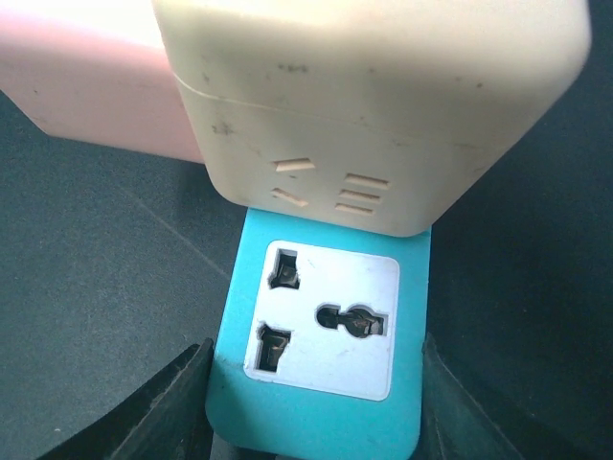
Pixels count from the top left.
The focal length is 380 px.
### The teal socket strip at pixel [251, 251] from the pink plug at pixel [86, 96], distance in centimeters?
5.0 cm

### depth check: the cream plug at pixel [374, 105] beyond the pink plug at pixel [86, 96]? Yes or no?
no

### Checking: how far is the teal socket strip at pixel [251, 251] from my camera right now in centimeters?
9.4 cm

### Compared with pixel [41, 39], is the empty white outlet at pixel [326, 316] closer to the camera? Yes or no?
no

### Which object has the greater depth, pixel [234, 284] or pixel [567, 280]?
pixel [567, 280]

